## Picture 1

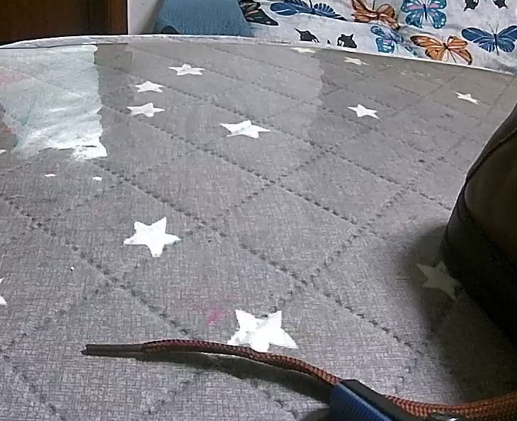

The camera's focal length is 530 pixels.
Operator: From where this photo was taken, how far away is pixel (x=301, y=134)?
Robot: 12.8 in.
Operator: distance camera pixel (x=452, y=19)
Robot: 68.6 in.
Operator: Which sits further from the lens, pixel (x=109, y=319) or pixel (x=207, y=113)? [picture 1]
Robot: Pixel (x=207, y=113).
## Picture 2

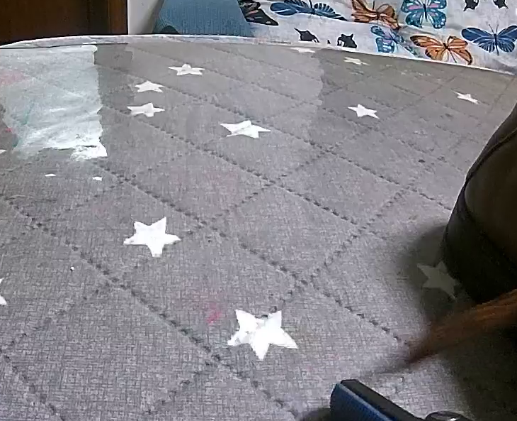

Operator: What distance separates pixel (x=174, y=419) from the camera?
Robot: 5.8 in.
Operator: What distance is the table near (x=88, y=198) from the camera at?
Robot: 9.6 in.
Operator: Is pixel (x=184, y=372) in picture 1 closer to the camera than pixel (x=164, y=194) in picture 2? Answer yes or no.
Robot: Yes.
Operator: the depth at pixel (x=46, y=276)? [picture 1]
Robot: 7.6 in.
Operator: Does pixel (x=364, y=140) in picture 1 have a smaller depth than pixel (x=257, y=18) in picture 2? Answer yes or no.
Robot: Yes.
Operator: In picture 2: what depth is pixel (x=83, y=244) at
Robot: 8.3 in.
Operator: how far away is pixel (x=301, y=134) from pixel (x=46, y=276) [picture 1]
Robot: 7.4 in.
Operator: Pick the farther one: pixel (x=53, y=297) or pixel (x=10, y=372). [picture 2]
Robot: Pixel (x=53, y=297).
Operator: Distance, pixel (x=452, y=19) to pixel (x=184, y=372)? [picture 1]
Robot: 74.8 in.
